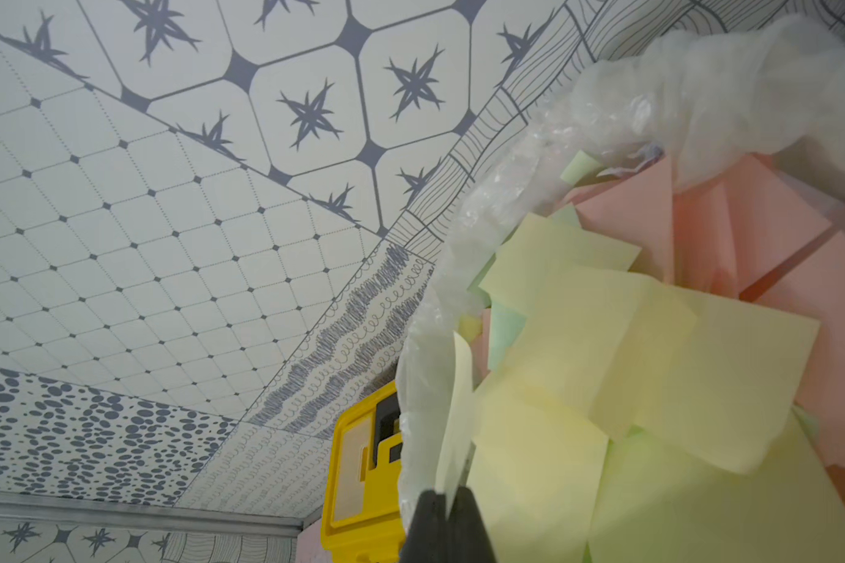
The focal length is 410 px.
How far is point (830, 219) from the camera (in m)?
0.134
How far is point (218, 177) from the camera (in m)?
0.362
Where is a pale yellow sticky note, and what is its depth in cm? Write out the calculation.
Pixel: (718, 409)
Opposite edges: (701, 458), (747, 303)
Apparent span = √((747 − 701)² + (458 − 303)²) = 162 px
Real span ≈ 5.0 cm
Distance = focal length × real span ÷ apparent span = 410 × 5.0 ÷ 162 = 12.7 cm
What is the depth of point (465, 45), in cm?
31.2
